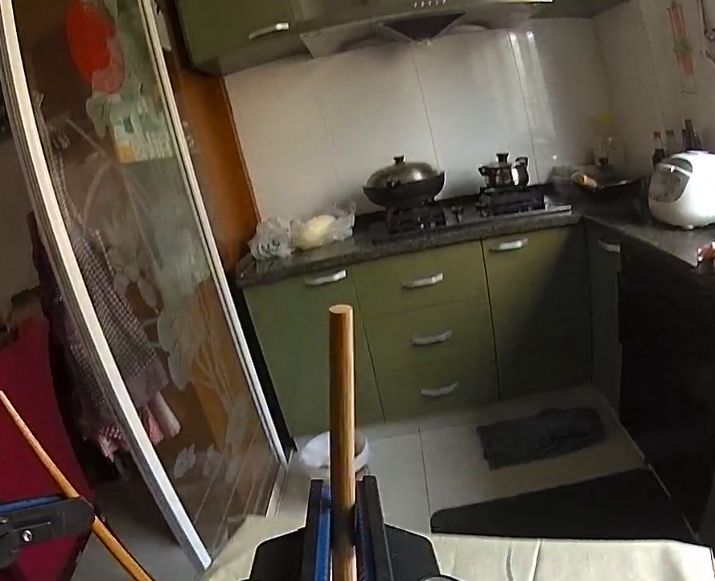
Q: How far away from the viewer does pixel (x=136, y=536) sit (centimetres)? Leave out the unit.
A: 162.6
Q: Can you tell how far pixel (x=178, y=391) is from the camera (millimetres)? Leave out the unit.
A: 1194
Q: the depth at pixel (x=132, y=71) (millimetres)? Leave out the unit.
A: 1258
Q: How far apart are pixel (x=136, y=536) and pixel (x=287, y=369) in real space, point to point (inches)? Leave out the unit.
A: 35.8
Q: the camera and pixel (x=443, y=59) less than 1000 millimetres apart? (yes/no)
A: No.
